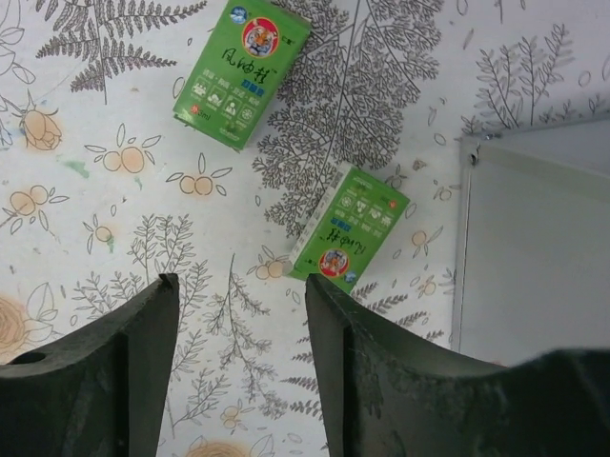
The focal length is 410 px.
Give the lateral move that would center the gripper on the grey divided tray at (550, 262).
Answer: right: 0.122 m
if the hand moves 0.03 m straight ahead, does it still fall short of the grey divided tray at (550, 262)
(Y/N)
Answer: N
